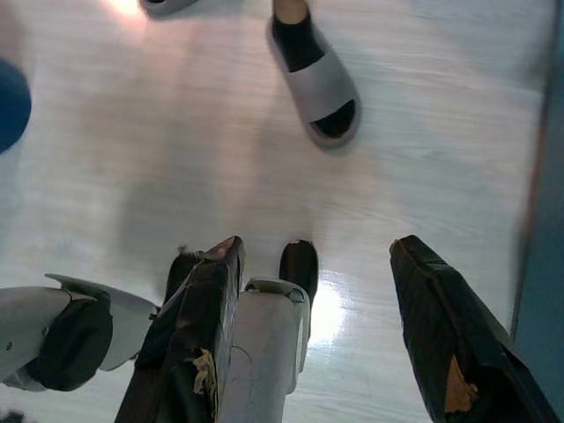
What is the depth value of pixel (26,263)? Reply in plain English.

Pixel (26,263) is at a depth of 641 mm.

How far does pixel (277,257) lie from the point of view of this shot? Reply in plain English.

The depth at pixel (277,257) is 608 mm.

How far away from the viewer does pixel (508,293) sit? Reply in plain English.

In camera coordinates, pixel (508,293) has a depth of 577 mm.

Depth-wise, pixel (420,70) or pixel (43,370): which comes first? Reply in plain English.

Of pixel (420,70) and pixel (43,370), the lower depth value goes to pixel (43,370).

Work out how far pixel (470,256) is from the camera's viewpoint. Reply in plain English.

Pixel (470,256) has a depth from the camera of 582 mm.

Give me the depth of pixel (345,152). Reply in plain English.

Judging by eye, pixel (345,152) is 599 mm from the camera.

